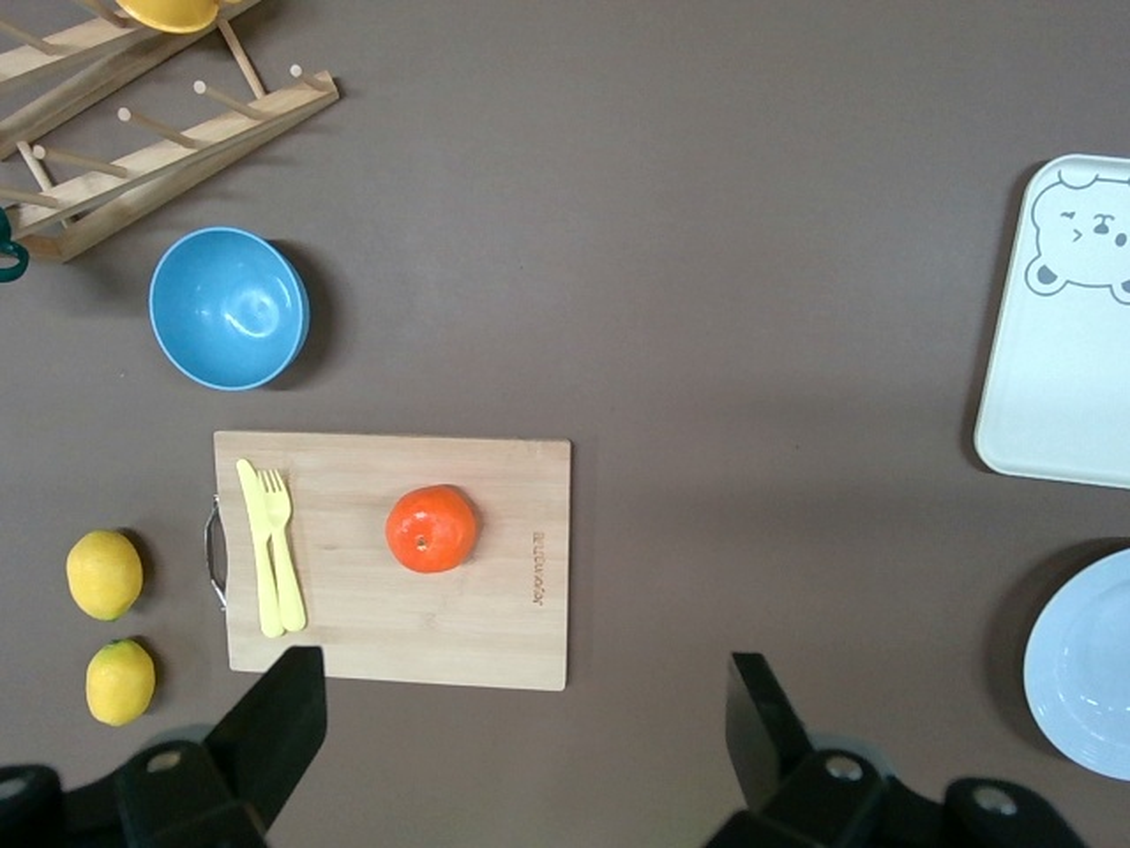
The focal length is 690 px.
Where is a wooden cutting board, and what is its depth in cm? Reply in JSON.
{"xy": [484, 622], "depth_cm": 64.2}
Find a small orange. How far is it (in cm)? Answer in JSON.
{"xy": [433, 525], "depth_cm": 57.1}
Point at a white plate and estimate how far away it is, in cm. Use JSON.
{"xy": [1077, 658], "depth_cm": 60.6}
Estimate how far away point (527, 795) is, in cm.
67.9
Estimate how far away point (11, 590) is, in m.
0.681
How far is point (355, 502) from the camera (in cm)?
63.0
